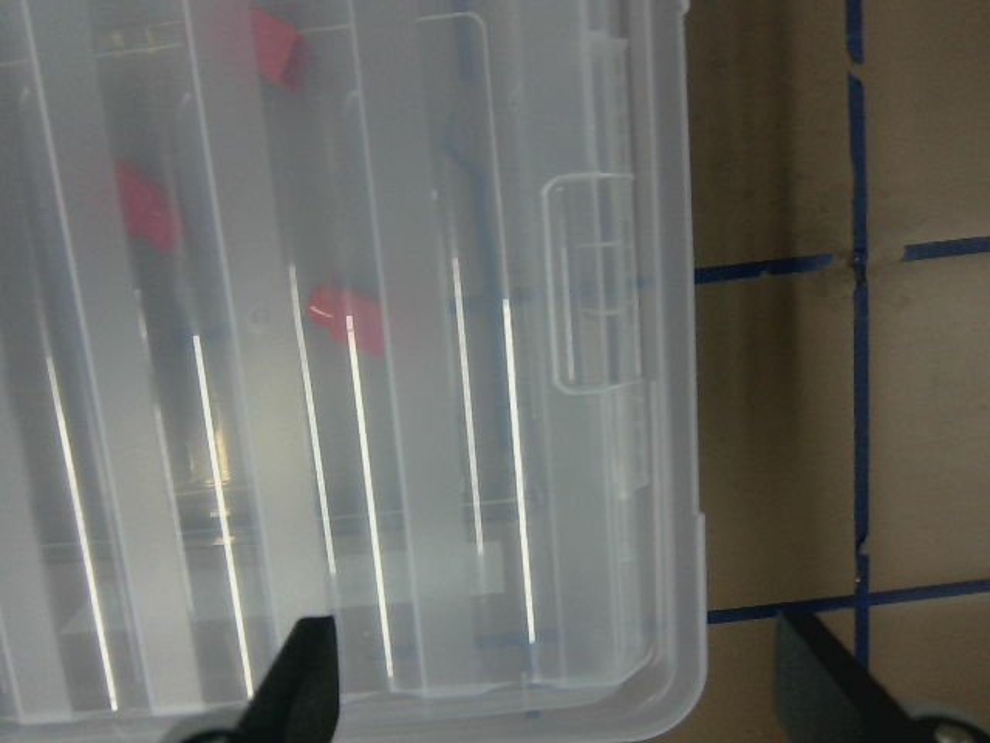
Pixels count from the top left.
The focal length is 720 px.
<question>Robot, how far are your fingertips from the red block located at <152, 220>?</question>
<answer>Around 0.26 metres to the red block located at <152, 220>.</answer>
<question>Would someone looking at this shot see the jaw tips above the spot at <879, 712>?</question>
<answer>Yes.</answer>
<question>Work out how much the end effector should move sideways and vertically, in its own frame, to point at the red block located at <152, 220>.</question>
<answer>To center the red block located at <152, 220> on the tool axis, the gripper moves 0.17 metres left and 0.11 metres up.</answer>
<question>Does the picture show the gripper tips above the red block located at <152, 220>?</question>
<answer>No.</answer>
